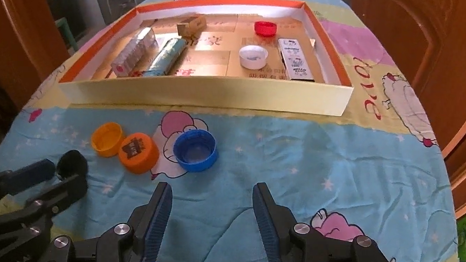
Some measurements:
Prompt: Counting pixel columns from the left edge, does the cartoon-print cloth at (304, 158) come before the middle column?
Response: no

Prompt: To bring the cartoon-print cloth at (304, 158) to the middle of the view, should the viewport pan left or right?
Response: right

